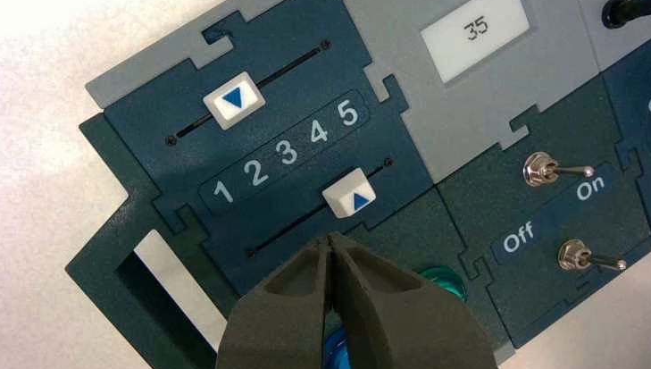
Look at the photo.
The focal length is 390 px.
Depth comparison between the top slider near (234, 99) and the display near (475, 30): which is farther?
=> display
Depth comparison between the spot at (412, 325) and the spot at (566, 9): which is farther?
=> spot at (566, 9)
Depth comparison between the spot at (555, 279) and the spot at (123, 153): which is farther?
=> spot at (555, 279)
